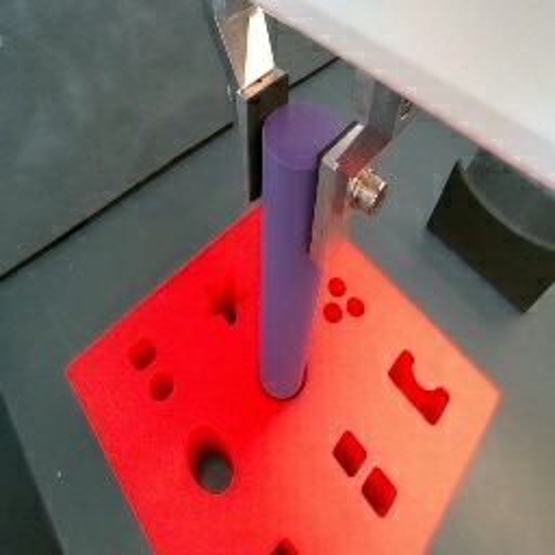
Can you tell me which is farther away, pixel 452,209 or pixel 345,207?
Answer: Pixel 452,209.
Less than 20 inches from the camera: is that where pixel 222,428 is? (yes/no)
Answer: Yes.
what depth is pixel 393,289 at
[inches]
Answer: 11.3 inches.
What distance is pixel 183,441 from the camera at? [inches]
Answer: 8.8 inches.
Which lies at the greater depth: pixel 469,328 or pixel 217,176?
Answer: Pixel 217,176.
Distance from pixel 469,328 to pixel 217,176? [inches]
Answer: 11.8 inches.
